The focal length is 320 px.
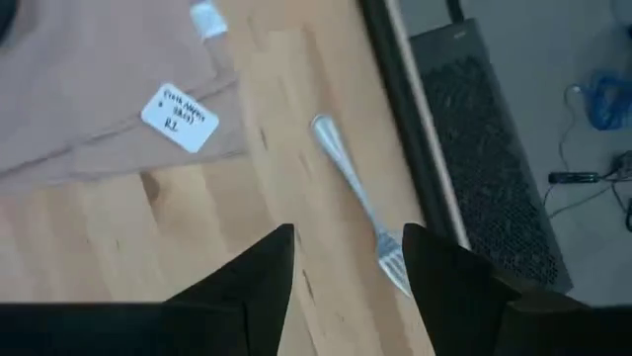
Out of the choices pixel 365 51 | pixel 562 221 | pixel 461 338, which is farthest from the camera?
pixel 562 221

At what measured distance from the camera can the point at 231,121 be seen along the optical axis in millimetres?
266

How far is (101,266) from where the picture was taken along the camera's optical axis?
0.23 meters

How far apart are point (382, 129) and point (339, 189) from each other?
7.4cm

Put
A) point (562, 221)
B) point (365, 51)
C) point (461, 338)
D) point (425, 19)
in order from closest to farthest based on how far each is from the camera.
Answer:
point (461, 338) < point (365, 51) < point (425, 19) < point (562, 221)

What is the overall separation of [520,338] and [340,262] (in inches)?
9.41

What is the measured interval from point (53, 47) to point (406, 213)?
12.50 inches

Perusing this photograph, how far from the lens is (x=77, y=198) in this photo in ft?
0.76

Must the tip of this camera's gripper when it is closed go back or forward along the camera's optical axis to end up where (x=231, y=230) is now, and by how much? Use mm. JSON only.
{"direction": "forward", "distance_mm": 152}

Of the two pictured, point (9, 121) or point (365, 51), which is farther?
point (365, 51)

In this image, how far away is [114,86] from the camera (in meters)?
0.24

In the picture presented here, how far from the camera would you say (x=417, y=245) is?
0.301 ft

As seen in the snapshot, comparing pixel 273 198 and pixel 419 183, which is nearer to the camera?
pixel 273 198

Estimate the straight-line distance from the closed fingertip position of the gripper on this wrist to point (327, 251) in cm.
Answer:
18.1

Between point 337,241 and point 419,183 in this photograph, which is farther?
point 419,183

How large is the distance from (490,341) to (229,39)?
279 mm

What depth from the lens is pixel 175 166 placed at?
0.25 m

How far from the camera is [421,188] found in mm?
311

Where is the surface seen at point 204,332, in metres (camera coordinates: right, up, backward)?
(-0.014, -0.019, -0.041)

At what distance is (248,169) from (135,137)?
0.290 feet

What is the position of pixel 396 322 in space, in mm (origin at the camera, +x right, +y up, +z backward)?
(74, -134, -300)

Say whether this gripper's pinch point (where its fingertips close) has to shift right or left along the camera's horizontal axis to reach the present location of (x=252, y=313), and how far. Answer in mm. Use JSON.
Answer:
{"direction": "left", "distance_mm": 23}

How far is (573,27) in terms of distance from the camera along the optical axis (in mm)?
1577

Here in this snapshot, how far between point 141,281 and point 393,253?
21.3 cm

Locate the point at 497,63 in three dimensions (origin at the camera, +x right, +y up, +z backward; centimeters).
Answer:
(79.8, 52.0, -141.2)

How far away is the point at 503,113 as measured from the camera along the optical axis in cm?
63.5

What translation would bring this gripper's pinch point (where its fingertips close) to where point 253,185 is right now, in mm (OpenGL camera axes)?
(-65, 14, -159)
